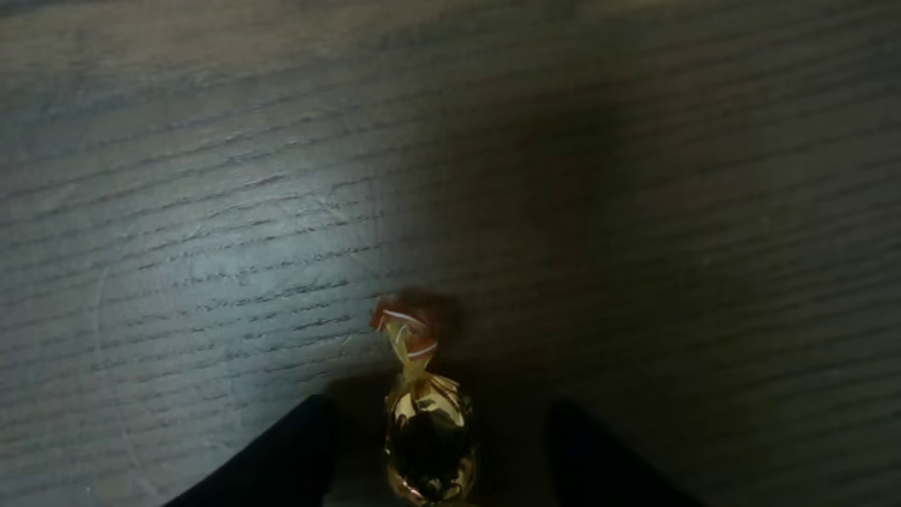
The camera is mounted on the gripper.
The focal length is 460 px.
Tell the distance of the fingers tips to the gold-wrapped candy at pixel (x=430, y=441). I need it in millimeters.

Something like 14 millimeters.

